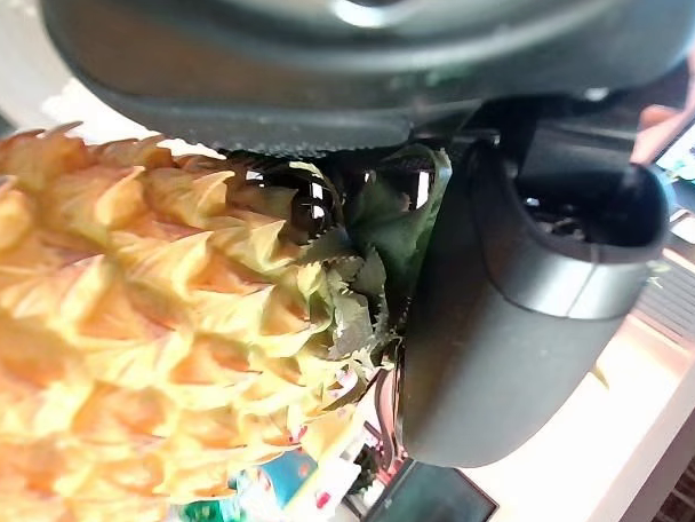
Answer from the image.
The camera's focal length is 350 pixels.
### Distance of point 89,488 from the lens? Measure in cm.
About 7.7cm.

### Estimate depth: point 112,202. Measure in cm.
About 7.7cm.

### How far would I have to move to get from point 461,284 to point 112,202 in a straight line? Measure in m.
About 0.073m.

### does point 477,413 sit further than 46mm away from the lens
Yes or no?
Yes.

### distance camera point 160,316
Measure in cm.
About 7.5cm.

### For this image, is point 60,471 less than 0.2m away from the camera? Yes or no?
Yes.

